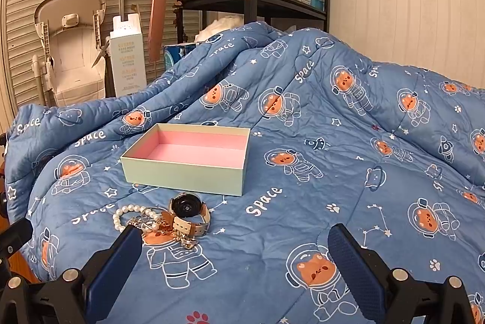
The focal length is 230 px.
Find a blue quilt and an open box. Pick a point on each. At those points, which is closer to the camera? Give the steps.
Blue quilt: at (366, 180), depth ≈ 36.4 cm
Open box: at (189, 156), depth ≈ 44.5 cm
Compare the depths: 36.4 < 44.5
Closer: blue quilt
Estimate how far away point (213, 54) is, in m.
0.572
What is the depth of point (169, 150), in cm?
46.3
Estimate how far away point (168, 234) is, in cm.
27.3
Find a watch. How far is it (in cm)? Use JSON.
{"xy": [189, 213], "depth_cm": 30.4}
